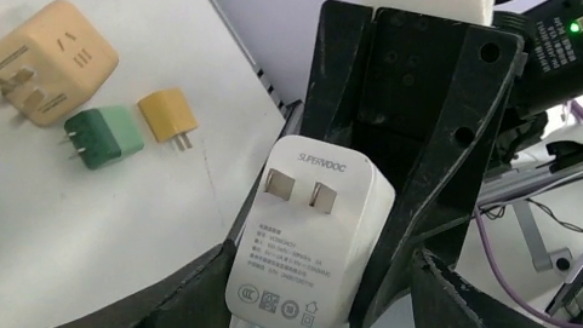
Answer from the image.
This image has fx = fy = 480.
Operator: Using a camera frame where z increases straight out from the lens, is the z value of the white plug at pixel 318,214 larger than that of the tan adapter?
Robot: no
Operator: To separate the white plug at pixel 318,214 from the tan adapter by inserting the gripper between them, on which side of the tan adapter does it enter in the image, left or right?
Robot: right
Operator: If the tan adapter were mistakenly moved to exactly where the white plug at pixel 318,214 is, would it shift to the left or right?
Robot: right
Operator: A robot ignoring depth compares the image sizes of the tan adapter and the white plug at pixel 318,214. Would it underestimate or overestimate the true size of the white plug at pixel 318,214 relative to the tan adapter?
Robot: overestimate
